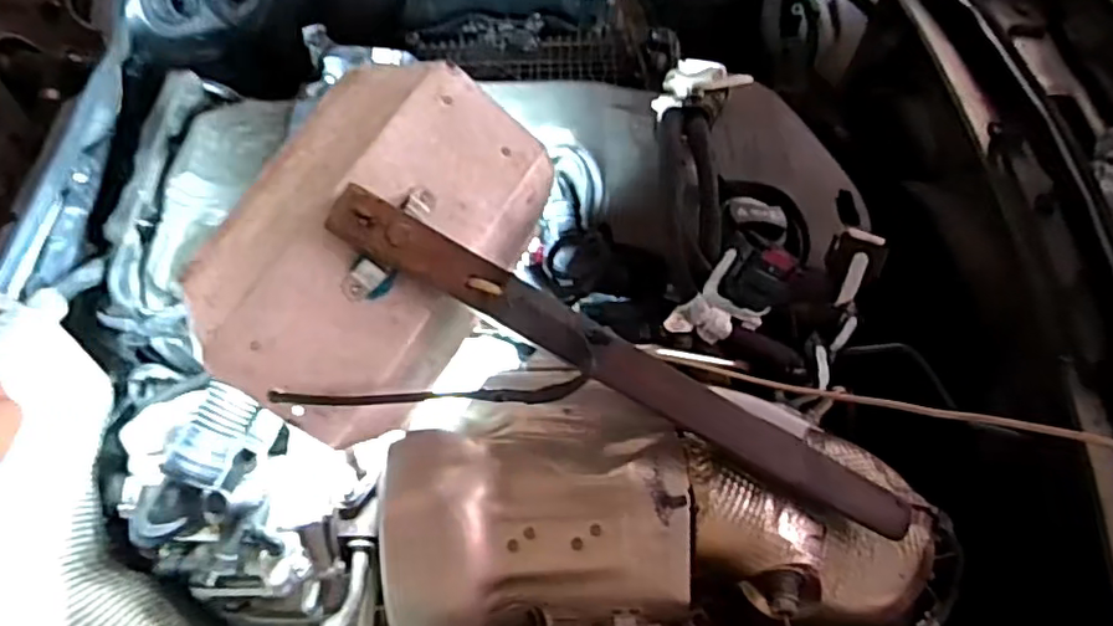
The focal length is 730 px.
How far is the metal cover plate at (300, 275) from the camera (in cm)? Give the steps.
Opposite edges: (482, 90), (254, 399)
Actual size: about 23.6 cm
Apparent size = sqrt((482 - 254)^2 + (399 - 90)^2) = 384 px
Depth = focal length * actual size / apparent size = 730 * 23.6 / 384 = 44.9 cm
